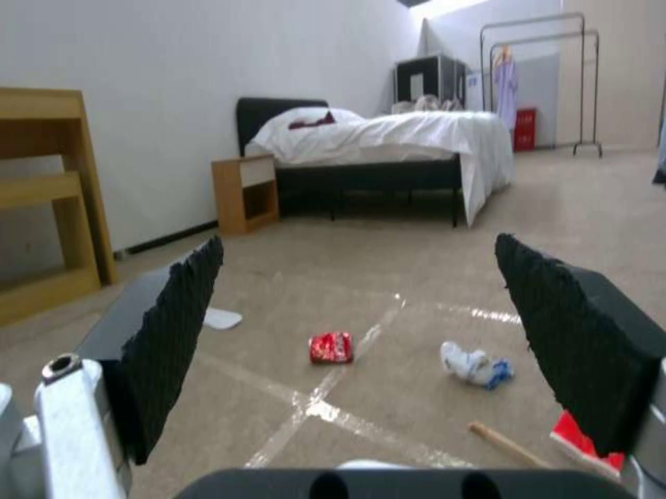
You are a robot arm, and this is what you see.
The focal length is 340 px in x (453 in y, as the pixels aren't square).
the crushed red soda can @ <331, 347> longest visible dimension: 12.8 cm
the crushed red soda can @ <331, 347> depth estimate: 101.6 cm
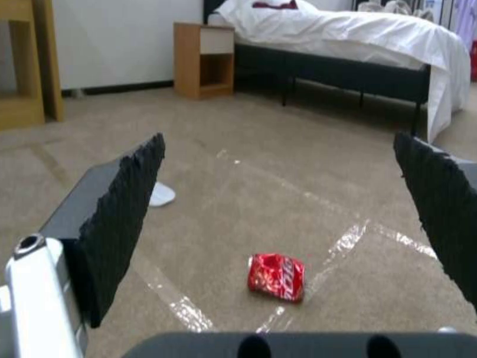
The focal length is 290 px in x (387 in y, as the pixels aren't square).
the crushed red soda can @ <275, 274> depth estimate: 66.9 cm
